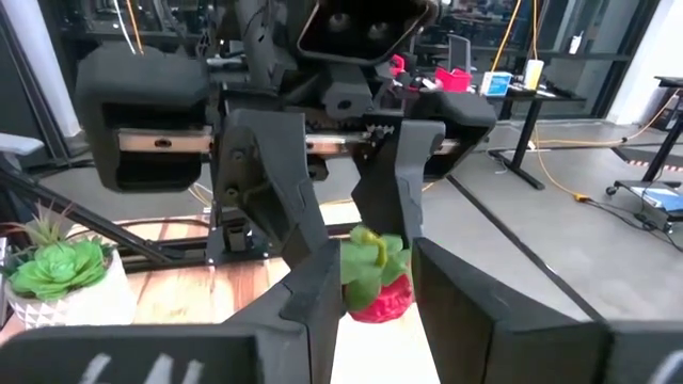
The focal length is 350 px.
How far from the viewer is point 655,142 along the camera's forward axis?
4352 millimetres

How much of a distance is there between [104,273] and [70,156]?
3215 millimetres

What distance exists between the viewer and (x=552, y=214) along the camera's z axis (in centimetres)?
278.5

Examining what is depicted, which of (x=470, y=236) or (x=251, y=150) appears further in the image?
(x=470, y=236)

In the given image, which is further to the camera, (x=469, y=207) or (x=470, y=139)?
(x=469, y=207)

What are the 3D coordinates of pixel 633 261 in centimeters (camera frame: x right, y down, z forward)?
(192.8, 47.0, 232.8)

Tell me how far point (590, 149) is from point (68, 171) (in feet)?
17.766

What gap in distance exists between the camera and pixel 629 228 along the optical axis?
8.837 feet

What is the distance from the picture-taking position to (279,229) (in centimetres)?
14.7

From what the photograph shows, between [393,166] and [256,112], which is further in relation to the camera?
[393,166]

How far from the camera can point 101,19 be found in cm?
308.9

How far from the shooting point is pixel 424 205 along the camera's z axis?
108.59 inches

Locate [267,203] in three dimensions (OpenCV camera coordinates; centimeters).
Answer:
(-3.5, 0.5, 15.2)

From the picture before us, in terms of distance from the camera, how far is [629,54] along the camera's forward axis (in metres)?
4.569

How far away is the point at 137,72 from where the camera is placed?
0.413 feet

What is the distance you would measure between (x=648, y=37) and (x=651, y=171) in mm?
2373

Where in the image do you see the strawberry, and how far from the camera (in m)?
[376, 287], 0.136 m

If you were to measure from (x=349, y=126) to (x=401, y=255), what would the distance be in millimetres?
64
